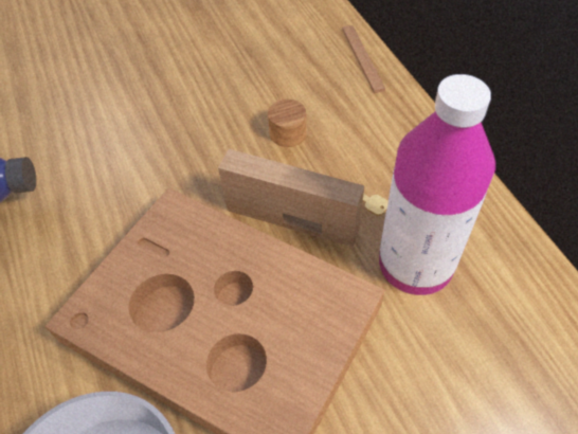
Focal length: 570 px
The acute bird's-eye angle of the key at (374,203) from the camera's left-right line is 39°.
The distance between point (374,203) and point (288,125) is 11 cm.
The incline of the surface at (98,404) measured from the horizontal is 87°.
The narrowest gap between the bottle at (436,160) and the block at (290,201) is 2 cm.
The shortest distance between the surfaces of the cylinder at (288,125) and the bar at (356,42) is 9 cm.
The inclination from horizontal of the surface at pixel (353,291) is 0°.
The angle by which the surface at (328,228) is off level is 90°.
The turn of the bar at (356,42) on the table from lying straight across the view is 75°.
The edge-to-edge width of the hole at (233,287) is 3 cm.
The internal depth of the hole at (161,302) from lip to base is 2 cm.
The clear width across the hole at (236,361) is 4 cm.
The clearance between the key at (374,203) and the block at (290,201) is 2 cm.
